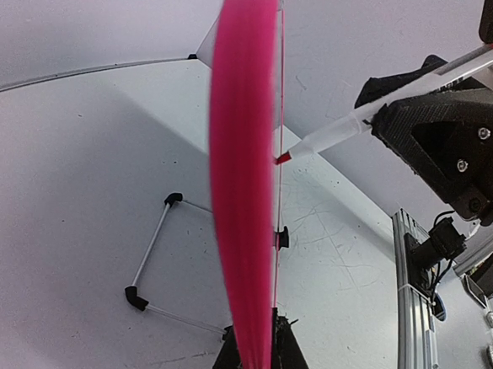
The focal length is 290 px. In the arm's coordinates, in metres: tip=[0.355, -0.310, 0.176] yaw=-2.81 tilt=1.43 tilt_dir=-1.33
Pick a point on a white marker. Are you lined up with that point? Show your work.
White marker: at (354, 125)
Spot straight below the gripper: below the image
Error right in the image ~ 0.005 m
Error up in the image ~ 0.058 m
Image right, in the arm's axes = (cos(yaw), sin(yaw)) = (cos(-2.81), sin(-2.81)) = (-0.946, -0.326)
Image up, in the arm's axes = (-sin(yaw), cos(yaw)) = (0.326, -0.946)
Move = error right * image right + error up * image up = 0.005 * (-0.946, -0.326) + 0.058 * (0.326, -0.946) = (0.014, -0.056) m
New position = tip + move = (0.355, -0.310) + (0.014, -0.056) = (0.369, -0.366) m
Length of the move = sqrt(0.014**2 + (-0.056)**2) = 0.058 m
Lined up (within 0.02 m)? 0.058 >= 0.02, so no
